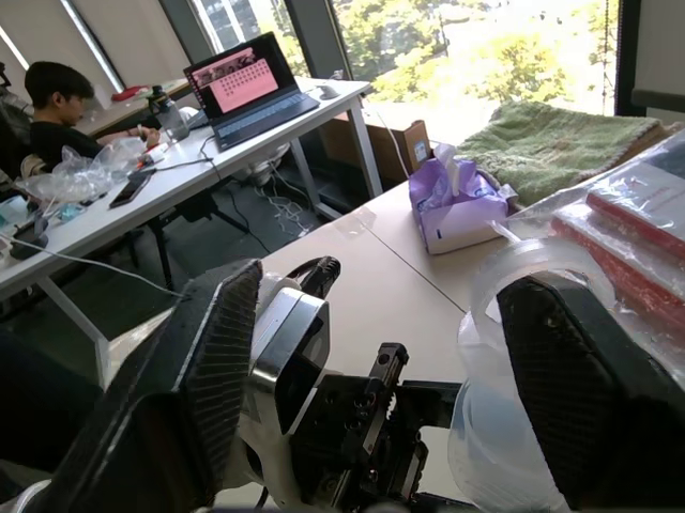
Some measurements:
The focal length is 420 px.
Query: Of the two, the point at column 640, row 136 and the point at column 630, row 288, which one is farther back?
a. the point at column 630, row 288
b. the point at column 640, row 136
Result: b. the point at column 640, row 136
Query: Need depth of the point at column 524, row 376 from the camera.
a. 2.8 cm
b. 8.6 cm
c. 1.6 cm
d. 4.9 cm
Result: b. 8.6 cm
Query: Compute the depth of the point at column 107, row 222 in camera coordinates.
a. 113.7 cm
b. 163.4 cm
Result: a. 113.7 cm
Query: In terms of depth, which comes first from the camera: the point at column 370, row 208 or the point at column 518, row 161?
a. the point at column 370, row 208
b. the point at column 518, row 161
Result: b. the point at column 518, row 161
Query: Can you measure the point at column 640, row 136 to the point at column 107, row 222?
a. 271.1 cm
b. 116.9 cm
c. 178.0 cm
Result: b. 116.9 cm
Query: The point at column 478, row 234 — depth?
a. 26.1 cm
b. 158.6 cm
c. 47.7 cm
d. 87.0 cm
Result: c. 47.7 cm
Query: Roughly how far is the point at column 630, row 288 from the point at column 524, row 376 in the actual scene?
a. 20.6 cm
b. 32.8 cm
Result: b. 32.8 cm
